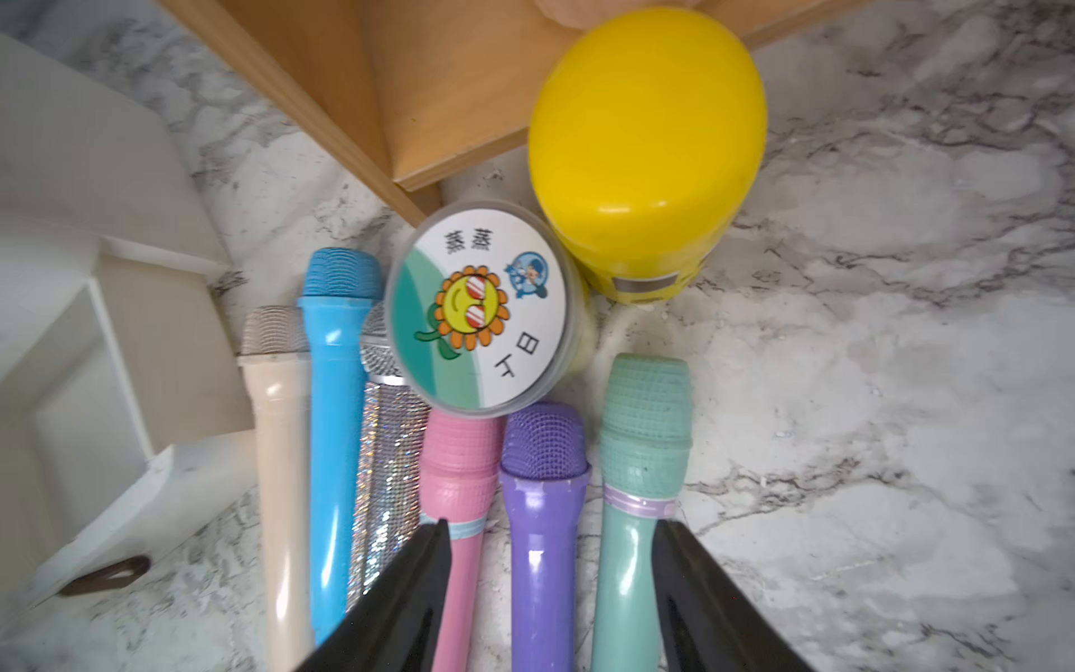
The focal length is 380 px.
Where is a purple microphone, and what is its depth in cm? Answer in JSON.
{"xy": [543, 463], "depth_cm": 18.4}
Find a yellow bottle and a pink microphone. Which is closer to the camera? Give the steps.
Yellow bottle: pixel (647, 129), depth ≈ 10.7 cm
Pink microphone: pixel (461, 449), depth ≈ 19.7 cm
Comparison: 10.7 < 19.7
Closer: yellow bottle
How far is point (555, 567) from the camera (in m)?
0.189
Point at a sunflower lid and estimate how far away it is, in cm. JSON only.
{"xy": [483, 299], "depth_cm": 15.1}
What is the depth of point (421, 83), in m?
0.179
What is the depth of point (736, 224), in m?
0.210
